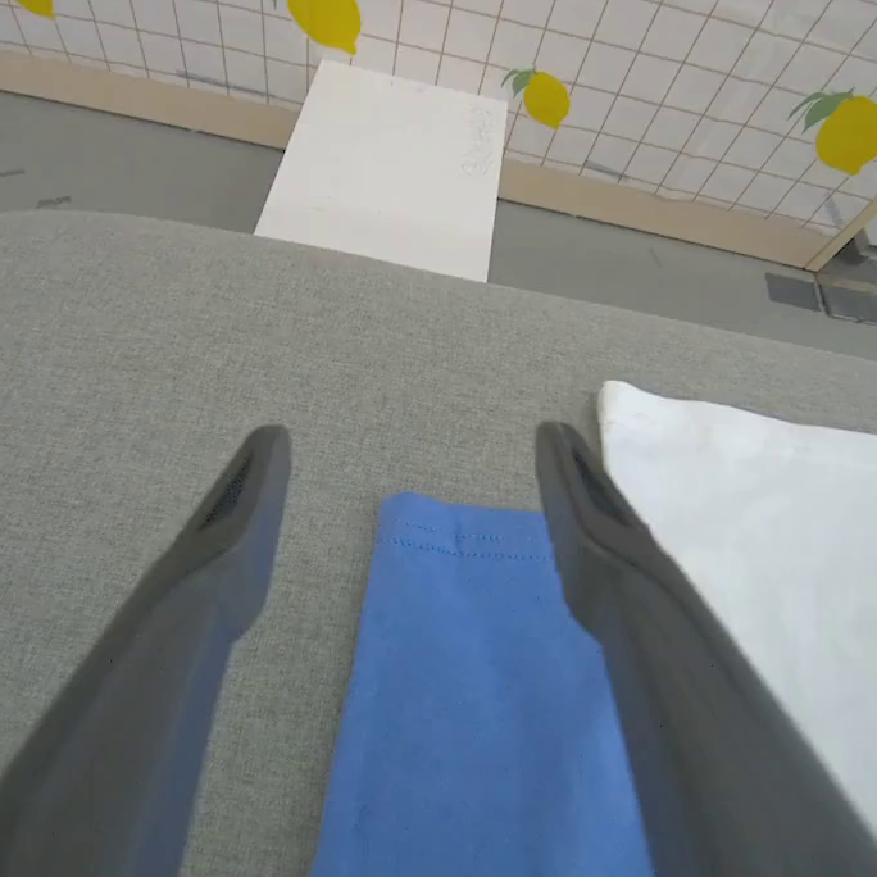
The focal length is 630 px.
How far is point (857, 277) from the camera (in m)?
0.858
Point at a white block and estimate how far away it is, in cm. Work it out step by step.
Location: (391, 164)
Edge pixels: (287, 145), (498, 189)
Apparent span = √((498 − 287)² + (189 − 145)²) = 216 px
True span ≈ 22.3 cm
Distance = focal length × true span / apparent span = 630 × 22.3 / 216 = 65.0 cm
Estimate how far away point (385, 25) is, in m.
0.673
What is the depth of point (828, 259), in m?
0.830
